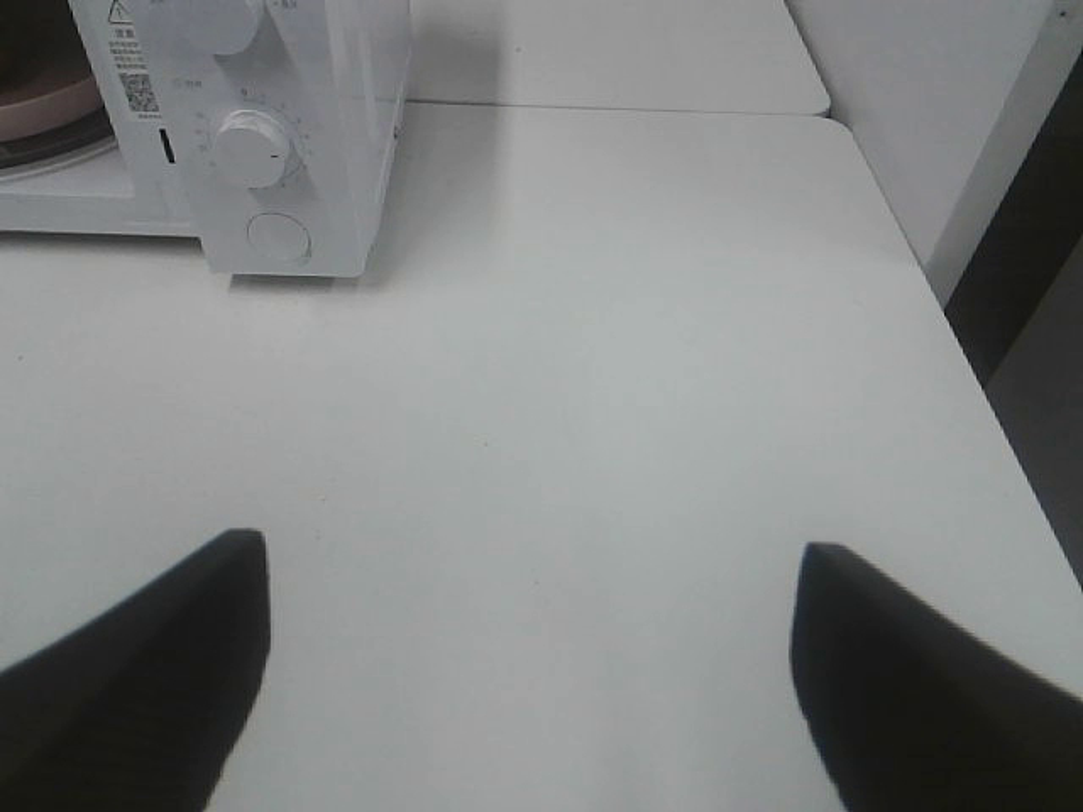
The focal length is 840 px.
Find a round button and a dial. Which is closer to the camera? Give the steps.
Round button: at (280, 237), depth ~ 49.3 cm
Dial: at (254, 153), depth ~ 43.7 cm
Comparison: 43.7 < 49.3
Answer: dial
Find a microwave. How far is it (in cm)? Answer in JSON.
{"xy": [224, 122], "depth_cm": 43.8}
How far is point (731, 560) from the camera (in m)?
0.402
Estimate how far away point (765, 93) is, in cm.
72.3
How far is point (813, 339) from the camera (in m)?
0.514
